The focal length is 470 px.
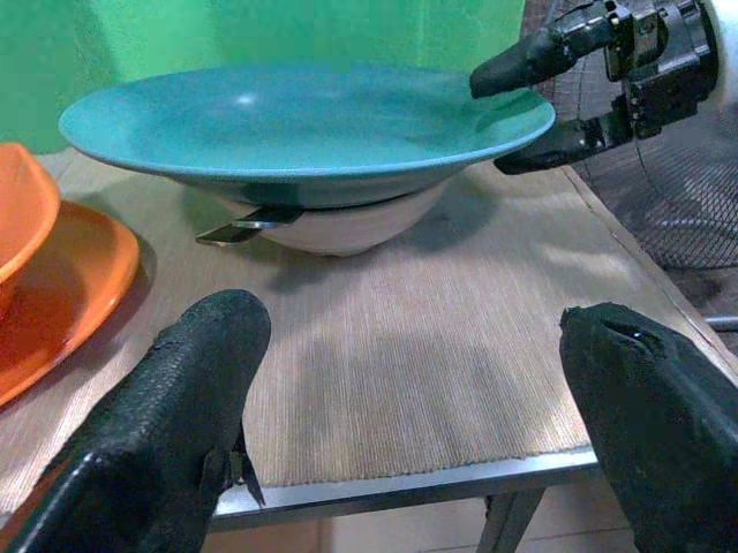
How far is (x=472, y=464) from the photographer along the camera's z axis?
0.181 m

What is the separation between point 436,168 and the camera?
155 mm

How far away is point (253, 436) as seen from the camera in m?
0.192

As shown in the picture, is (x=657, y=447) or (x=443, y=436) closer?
(x=657, y=447)

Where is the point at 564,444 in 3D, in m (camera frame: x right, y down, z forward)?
(0.076, 0.067, 0.186)

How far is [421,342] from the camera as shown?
22.6 cm

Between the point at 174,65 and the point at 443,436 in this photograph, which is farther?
the point at 174,65

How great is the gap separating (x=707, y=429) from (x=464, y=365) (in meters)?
0.156

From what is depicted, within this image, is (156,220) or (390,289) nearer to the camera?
(390,289)

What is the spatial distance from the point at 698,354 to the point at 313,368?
0.166 metres

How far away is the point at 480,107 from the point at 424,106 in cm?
4.3

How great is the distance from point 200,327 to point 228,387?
11 mm

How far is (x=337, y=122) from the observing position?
12.30 inches

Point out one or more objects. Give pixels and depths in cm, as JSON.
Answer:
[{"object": "pale bowl", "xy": [347, 225], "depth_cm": 20.7}]

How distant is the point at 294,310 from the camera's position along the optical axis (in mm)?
243

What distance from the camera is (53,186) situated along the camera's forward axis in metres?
0.228

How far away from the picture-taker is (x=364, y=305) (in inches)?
9.64

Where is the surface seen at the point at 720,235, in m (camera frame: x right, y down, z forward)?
(0.426, -0.050, 0.576)
